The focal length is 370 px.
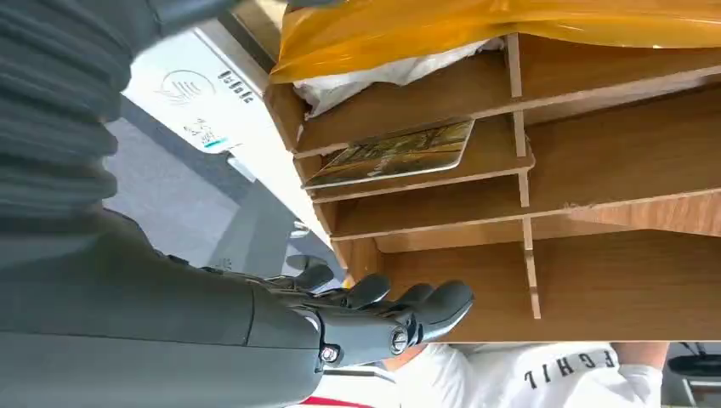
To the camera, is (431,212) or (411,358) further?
(411,358)

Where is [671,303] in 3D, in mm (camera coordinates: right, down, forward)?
(161, 50, 189)

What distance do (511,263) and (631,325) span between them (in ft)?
0.22

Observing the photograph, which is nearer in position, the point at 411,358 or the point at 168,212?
the point at 411,358

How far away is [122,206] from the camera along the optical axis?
6.643 feet

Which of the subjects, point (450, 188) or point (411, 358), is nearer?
point (450, 188)

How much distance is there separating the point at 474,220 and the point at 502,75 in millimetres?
65

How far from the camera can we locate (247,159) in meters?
0.32

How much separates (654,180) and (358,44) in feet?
0.44

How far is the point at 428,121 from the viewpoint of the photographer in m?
0.15

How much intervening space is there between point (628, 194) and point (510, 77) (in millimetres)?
70

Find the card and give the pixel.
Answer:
(395,153)

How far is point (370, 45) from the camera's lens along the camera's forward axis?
0.14 metres

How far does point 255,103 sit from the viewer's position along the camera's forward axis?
0.736ft

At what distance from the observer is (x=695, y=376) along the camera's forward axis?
1.87 m

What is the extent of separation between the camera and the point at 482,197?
17.9 cm

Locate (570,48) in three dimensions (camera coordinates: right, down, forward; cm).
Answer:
(8.3, -6.3, 14.5)

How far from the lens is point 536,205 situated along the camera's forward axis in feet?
0.54
